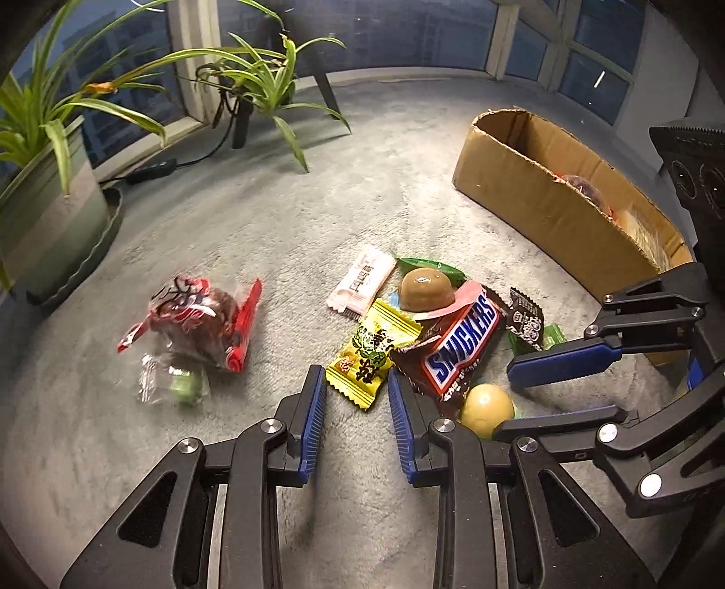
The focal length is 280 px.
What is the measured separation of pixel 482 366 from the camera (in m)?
0.134

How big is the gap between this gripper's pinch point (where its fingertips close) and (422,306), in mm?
45

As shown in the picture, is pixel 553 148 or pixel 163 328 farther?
pixel 553 148

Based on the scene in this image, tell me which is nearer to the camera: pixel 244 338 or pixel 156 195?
pixel 244 338

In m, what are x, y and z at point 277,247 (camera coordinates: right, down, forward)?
(-0.051, -0.034, 0.171)

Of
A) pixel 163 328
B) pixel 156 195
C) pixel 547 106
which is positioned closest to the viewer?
pixel 163 328

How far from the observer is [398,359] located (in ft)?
0.393

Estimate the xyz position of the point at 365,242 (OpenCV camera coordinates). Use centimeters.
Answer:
(0.6, -3.8, 17.7)

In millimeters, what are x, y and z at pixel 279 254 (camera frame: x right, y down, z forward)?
(-49, -29, 168)

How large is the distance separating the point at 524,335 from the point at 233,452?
0.140 m

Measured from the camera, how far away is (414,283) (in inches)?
5.40

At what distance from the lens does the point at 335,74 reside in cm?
38.5

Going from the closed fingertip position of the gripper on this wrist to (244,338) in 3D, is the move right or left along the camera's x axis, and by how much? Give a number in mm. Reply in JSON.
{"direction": "left", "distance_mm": 50}

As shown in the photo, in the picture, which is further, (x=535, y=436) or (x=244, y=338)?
(x=244, y=338)

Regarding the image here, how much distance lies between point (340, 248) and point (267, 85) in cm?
16.9

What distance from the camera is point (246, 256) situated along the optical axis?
16.7cm

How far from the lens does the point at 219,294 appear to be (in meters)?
0.120

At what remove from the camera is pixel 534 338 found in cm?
12.7

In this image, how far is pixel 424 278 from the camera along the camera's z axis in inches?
5.45

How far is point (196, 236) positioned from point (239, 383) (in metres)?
0.118

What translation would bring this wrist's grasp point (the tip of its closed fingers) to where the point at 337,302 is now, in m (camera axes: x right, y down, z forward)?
(-0.010, -0.034, 0.019)

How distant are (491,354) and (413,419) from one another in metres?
0.077

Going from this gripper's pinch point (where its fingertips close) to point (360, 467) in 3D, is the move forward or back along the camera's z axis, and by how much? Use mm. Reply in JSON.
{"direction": "back", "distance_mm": 24}

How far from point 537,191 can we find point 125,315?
29.2 centimetres

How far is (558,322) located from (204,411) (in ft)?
0.709

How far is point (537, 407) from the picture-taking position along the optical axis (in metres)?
0.121

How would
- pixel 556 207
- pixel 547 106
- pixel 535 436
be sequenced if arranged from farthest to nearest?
pixel 547 106 > pixel 556 207 > pixel 535 436
